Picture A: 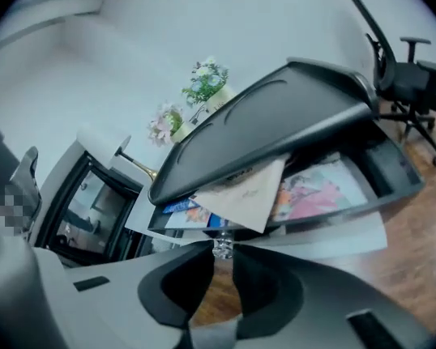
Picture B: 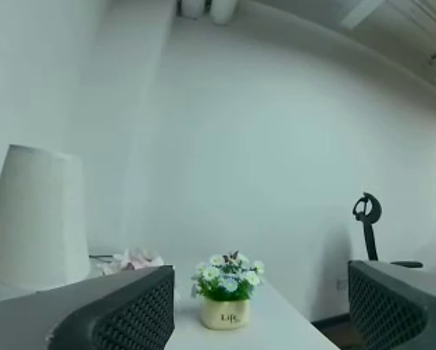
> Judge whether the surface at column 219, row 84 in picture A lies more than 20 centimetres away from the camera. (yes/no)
yes
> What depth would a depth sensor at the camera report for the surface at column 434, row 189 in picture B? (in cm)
157.5
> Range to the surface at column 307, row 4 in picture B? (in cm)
134.2
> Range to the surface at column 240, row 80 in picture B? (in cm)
136.2
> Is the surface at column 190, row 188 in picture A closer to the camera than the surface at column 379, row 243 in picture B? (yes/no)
yes
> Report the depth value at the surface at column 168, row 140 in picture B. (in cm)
128.7
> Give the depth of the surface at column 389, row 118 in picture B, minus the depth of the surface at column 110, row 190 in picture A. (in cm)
23.0
